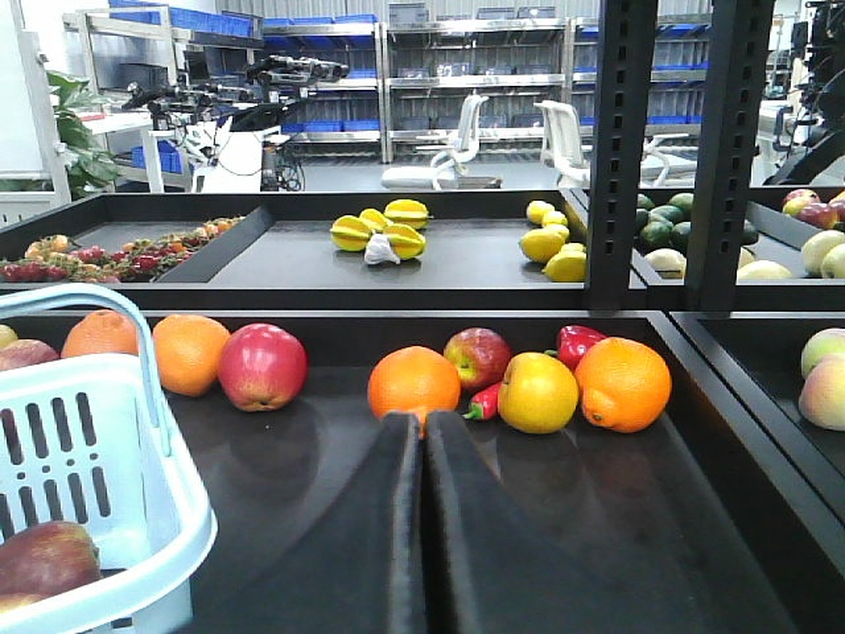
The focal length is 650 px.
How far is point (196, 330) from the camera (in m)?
0.745
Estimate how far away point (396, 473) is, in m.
0.092
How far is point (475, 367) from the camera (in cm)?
72.5
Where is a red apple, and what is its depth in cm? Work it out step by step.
Pixel: (262, 373)
Edge pixels: (262, 322), (262, 410)
Size in pixels = 410 − 322 = 88 px
Actual size ≈ 9.5 cm
Depth = focal length × actual size ÷ size in pixels = 650 × 9.5 ÷ 88 = 70.2 cm
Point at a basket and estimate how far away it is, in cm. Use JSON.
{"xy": [98, 458], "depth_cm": 51.1}
